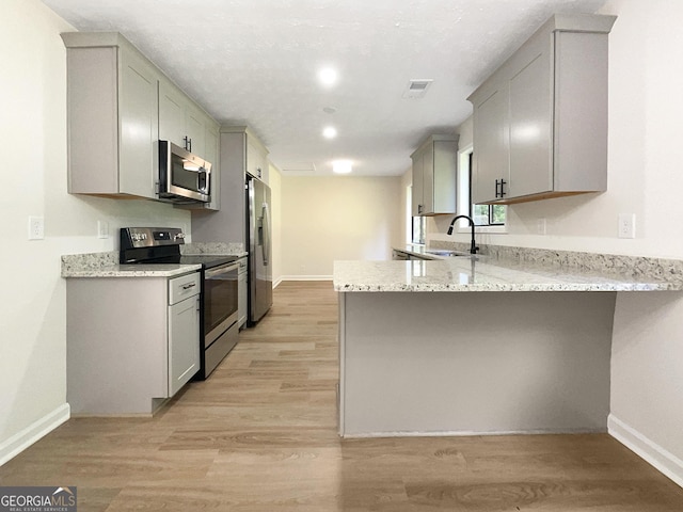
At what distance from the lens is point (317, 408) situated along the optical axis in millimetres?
2393

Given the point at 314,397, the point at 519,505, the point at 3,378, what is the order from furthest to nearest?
the point at 314,397, the point at 3,378, the point at 519,505

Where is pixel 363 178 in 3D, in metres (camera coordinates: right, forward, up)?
(0.49, 8.39, 1.72)

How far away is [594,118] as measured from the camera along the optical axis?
2.06 meters

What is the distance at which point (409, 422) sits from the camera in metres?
2.03

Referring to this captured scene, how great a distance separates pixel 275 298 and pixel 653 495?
5.44 metres

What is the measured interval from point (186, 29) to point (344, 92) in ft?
4.54

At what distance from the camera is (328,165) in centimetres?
700

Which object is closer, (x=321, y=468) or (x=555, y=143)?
(x=321, y=468)

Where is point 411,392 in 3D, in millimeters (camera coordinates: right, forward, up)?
(373, 2014, -726)

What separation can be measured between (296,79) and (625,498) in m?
3.22

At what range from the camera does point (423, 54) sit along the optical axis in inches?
102

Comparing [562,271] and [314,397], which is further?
[314,397]

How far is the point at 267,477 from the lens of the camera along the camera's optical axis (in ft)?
5.62

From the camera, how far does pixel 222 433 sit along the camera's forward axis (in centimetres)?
209

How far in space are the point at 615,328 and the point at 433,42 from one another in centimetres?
202

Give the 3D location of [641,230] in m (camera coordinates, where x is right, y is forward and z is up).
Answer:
(1.45, 1.82, 0.12)

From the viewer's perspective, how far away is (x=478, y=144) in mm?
3068

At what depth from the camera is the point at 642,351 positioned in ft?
6.13

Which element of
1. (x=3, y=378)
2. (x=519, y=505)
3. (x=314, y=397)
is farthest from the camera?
(x=314, y=397)

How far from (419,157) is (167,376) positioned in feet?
13.2

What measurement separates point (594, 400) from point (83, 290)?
3.00m
